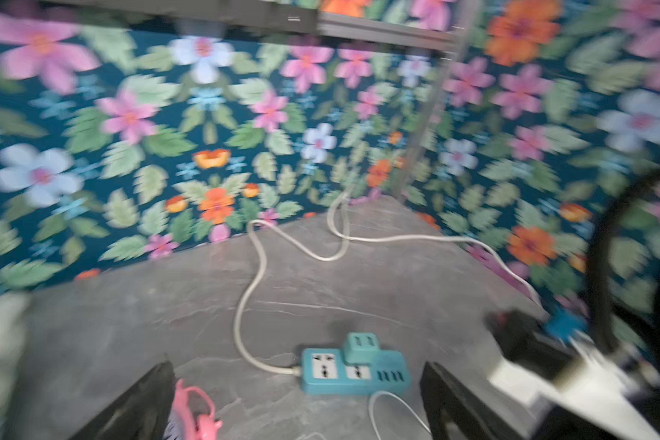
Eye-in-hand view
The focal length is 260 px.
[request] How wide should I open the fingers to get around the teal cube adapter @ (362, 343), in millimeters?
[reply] Roughly 51 millimeters.
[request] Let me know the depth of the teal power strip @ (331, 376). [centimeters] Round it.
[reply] Roughly 37 centimeters.
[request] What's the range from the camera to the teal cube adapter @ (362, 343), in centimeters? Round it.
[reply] Roughly 36 centimeters.
